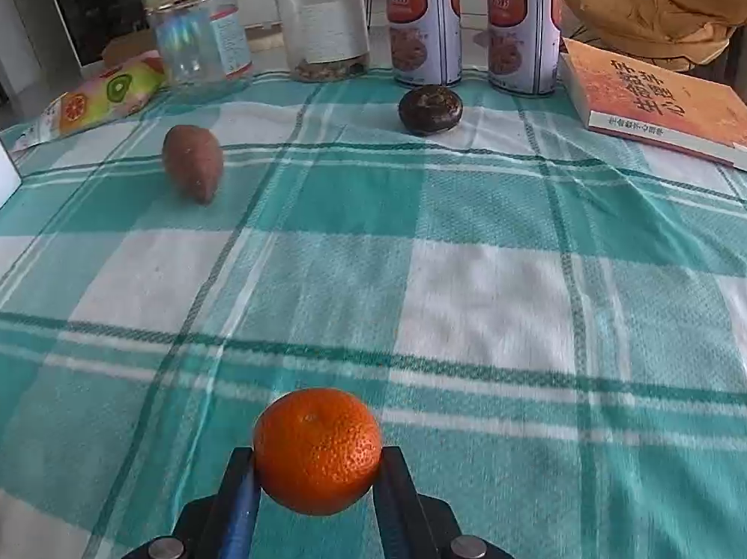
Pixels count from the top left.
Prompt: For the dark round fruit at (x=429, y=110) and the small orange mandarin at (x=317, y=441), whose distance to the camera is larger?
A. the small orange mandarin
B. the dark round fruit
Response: B. the dark round fruit

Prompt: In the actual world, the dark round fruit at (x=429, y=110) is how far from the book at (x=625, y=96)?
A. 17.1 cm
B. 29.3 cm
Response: A. 17.1 cm

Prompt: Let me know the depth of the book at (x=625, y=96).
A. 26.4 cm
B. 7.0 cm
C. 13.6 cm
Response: A. 26.4 cm

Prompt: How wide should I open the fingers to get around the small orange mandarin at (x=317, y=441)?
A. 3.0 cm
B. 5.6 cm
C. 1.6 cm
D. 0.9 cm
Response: A. 3.0 cm

